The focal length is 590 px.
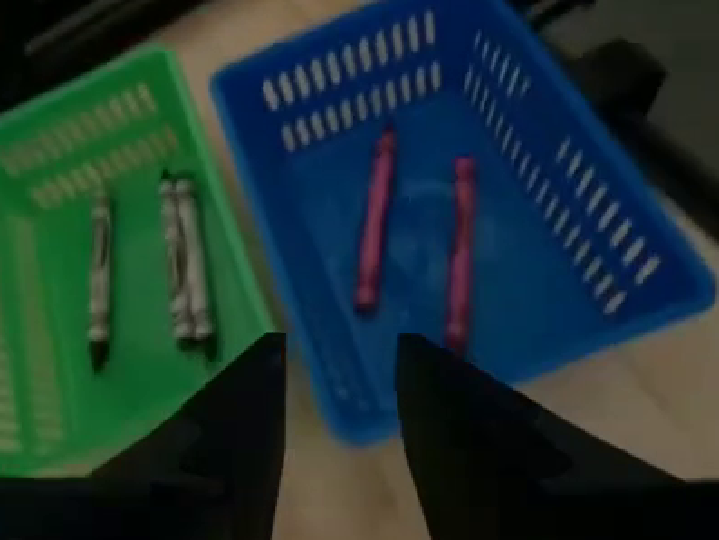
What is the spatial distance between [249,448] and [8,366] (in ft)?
0.626

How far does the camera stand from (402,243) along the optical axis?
23.9cm

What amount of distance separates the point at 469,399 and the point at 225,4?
0.301 m

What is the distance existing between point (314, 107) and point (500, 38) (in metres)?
0.077

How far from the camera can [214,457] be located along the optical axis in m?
0.060

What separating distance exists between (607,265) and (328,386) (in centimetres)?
10.2

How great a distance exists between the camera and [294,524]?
0.206 metres

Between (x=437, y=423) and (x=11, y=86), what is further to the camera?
(x=11, y=86)

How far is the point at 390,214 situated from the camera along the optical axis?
244 mm

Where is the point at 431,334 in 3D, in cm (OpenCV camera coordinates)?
(2.6, 2.4, 22.3)

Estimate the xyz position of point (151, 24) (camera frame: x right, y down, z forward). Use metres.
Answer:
(-0.115, -0.135, 0.309)

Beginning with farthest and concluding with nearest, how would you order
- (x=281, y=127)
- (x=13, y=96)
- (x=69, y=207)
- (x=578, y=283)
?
(x=13, y=96) → (x=69, y=207) → (x=281, y=127) → (x=578, y=283)

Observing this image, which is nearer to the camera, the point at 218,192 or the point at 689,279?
the point at 689,279

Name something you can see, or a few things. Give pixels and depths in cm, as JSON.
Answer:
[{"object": "green tray", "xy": [78, 272], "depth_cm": 25.7}, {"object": "blue tray", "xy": [567, 163], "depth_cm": 20.2}]

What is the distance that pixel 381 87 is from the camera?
24.8 centimetres

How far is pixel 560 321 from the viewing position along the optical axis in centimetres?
21.7

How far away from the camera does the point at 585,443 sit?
68 mm

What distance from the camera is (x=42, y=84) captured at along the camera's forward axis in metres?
0.296
